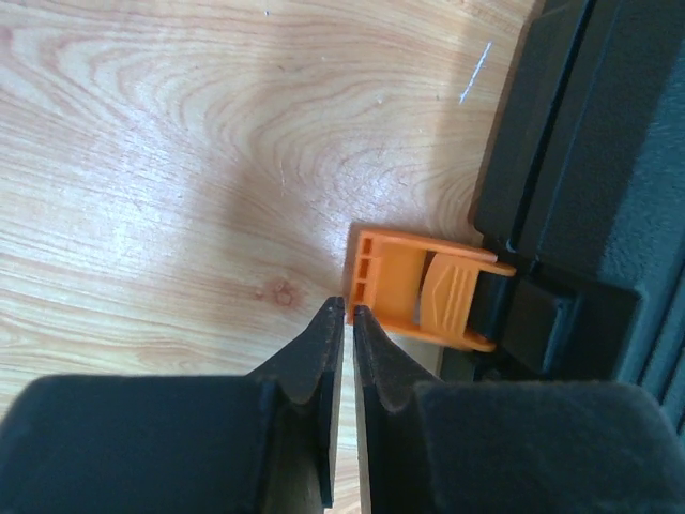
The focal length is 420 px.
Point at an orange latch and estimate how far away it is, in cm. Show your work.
Location: (422, 304)
Opposite edges: (417, 338), (440, 240)
Size in pixels = sqrt((440 - 417)^2 + (338 - 240)^2) = 101 px
Real size: about 3.6 cm
Distance from the camera = focal length * real size / size in pixels = 420 * 3.6 / 101 = 15.0 cm
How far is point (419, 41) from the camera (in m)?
0.138
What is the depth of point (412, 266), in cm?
15.3
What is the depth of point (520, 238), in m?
0.133
